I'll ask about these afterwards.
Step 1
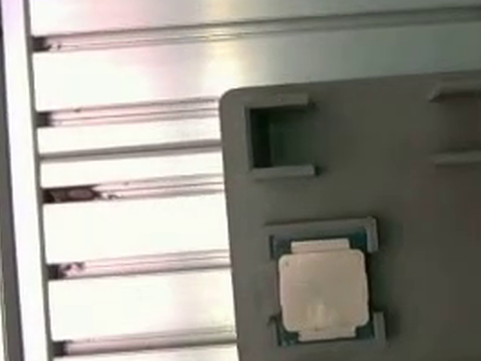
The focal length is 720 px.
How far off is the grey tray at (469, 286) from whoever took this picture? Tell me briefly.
Around 35.7 cm.
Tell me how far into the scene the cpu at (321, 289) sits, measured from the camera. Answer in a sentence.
The camera is 35.2 cm from the cpu at (321, 289).
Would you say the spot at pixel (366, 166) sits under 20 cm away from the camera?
No.
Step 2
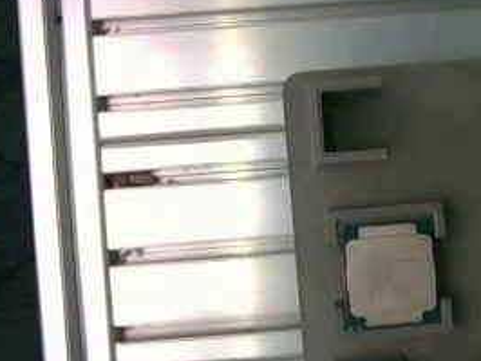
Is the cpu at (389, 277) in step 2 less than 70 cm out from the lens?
Yes.
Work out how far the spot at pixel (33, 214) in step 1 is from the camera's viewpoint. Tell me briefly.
Approximately 39.2 cm.
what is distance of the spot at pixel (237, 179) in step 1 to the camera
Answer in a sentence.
I'd say 37.1 cm.
